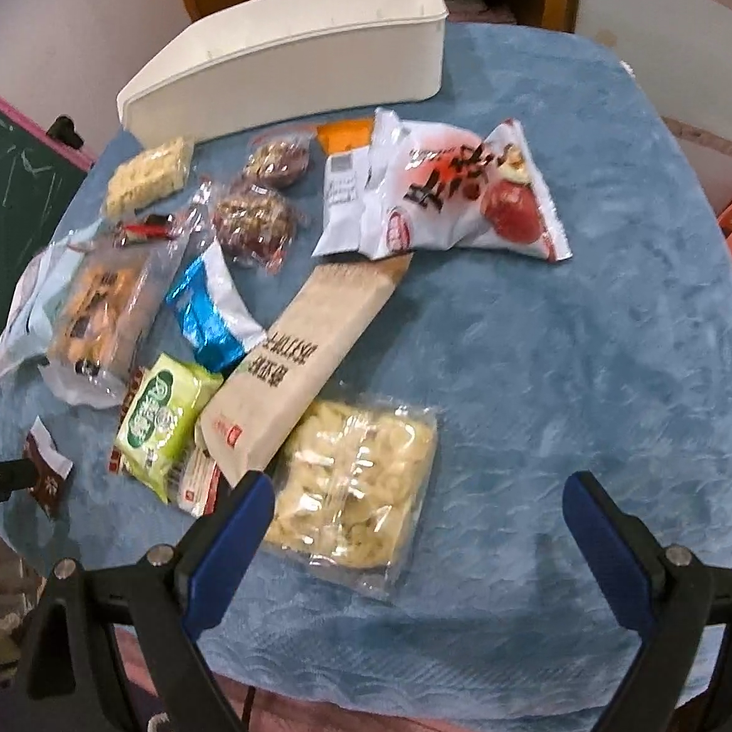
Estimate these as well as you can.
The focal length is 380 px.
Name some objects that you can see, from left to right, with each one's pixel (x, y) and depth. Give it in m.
1. clear plastic food package: [115, 294], 0.186 m
2. clear plastic food package: [155, 174], 0.235 m
3. green snack package: [156, 430], 0.158 m
4. blue white snack package: [206, 302], 0.188 m
5. brown white snack packet: [246, 423], 0.151 m
6. clear plastic food package: [253, 224], 0.205 m
7. clear plastic food package: [278, 161], 0.218 m
8. clear plastic food package: [352, 478], 0.146 m
9. white red snack bag: [416, 185], 0.178 m

